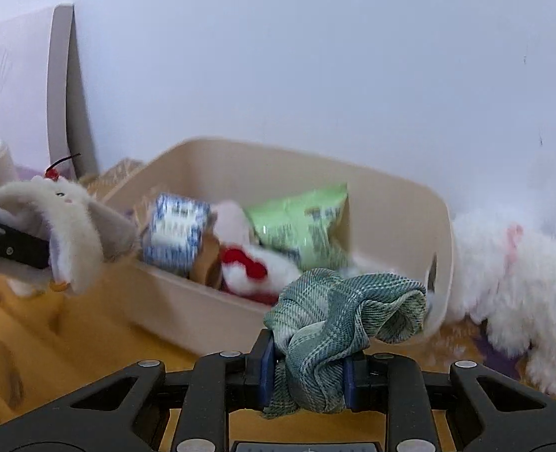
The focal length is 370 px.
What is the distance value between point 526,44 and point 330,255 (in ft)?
0.98

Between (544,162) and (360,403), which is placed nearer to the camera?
(360,403)

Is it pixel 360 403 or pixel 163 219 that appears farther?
pixel 163 219

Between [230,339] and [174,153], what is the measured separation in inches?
8.66

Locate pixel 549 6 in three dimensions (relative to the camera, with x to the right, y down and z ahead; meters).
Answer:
(0.259, -0.227, 0.248)

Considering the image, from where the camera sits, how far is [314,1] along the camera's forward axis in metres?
0.36

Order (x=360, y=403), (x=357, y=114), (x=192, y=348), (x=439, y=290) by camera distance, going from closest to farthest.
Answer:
(x=360, y=403) < (x=439, y=290) < (x=192, y=348) < (x=357, y=114)

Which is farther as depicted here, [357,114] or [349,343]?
[357,114]

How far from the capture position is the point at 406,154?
41.2 centimetres

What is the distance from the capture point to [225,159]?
1.369ft

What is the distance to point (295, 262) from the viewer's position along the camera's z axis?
0.34m

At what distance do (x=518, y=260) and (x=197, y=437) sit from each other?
349 millimetres

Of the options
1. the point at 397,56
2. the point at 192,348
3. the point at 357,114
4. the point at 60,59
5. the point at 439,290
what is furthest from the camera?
the point at 60,59

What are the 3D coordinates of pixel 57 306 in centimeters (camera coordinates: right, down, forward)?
(-25.0, 8.5, 36.1)

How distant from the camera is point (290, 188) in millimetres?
410

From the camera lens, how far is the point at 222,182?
1.428ft

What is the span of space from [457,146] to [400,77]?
10.1 centimetres

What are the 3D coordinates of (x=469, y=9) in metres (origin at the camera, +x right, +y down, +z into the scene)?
(0.185, -0.222, 0.293)

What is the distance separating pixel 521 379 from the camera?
0.974 feet

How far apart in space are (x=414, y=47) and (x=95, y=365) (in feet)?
1.48

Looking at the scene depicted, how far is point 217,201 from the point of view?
0.45m

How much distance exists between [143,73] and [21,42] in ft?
0.91

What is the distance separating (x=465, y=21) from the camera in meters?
0.30
